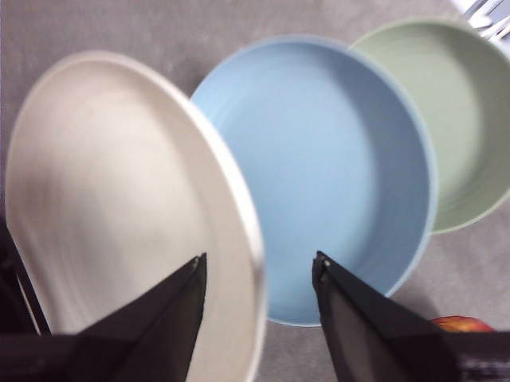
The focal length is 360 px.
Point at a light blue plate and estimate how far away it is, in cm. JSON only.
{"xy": [328, 142], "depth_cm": 25.1}
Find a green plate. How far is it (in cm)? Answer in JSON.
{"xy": [454, 75], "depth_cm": 31.8}
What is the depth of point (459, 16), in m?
0.742
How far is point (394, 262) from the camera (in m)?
0.217
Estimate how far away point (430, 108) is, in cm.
33.3
